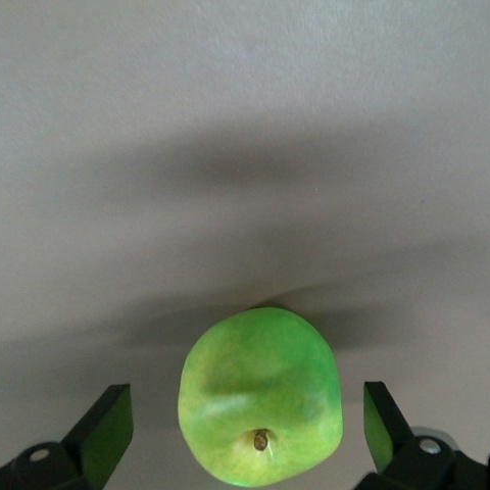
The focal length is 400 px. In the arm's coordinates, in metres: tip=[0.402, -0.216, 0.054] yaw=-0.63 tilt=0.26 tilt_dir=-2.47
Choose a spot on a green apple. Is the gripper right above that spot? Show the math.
Green apple: pixel (259, 396)
Going straight down, the gripper lands at: (247, 390)
Offset right in the picture ≈ 0.005 m
Offset up in the picture ≈ -0.002 m
Picture right, in the arm's axes = (cos(yaw), sin(yaw)) = (cos(-0.63), sin(-0.63)) = (0.808, -0.589)
Picture up, in the arm's axes = (-sin(yaw), cos(yaw)) = (0.589, 0.808)
Move = offset right × picture right + offset up × picture up = 0.005 × (0.808, -0.589) + (-0.002) × (0.589, 0.808) = (0.003, -0.005) m
Target = tip + move = (0.402, -0.216) + (0.003, -0.005) = (0.405, -0.221) m
Length of the move = √(0.003² + (-0.005)²) = 0.006 m
Lined up (within 0.02 m)? 0.006 < 0.02, so yes
